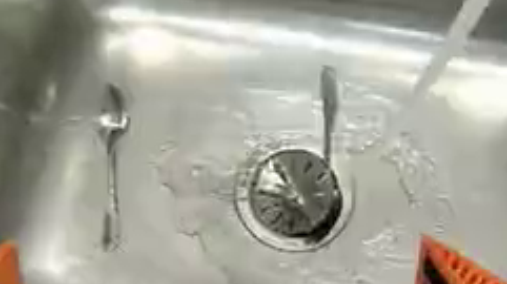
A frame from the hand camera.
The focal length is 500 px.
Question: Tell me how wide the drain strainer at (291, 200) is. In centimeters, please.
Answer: 10.2 cm

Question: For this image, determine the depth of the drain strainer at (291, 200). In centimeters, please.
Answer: 48.2 cm

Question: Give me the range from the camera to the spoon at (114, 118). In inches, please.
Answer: 19.6 in

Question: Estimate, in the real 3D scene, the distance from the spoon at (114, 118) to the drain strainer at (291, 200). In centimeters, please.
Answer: 19.1 cm

